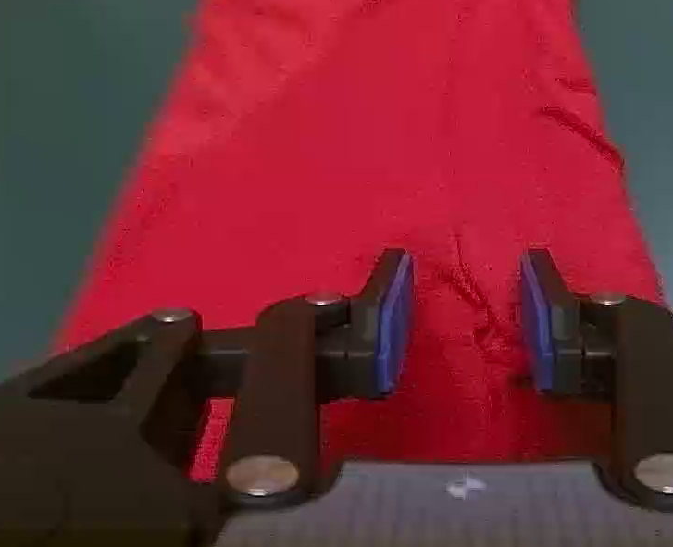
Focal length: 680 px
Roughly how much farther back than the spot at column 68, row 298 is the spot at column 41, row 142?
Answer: About 6.6 cm further away.
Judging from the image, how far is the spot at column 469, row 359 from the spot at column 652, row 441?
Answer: About 9.3 cm apart.
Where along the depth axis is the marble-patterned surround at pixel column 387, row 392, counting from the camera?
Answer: I don't see the marble-patterned surround anywhere in the frame.
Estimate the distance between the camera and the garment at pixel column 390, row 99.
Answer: Roughly 23.8 cm.
